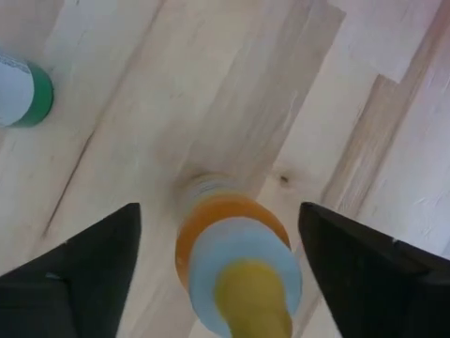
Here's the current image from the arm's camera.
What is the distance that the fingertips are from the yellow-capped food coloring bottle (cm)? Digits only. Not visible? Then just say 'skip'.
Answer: 4.1
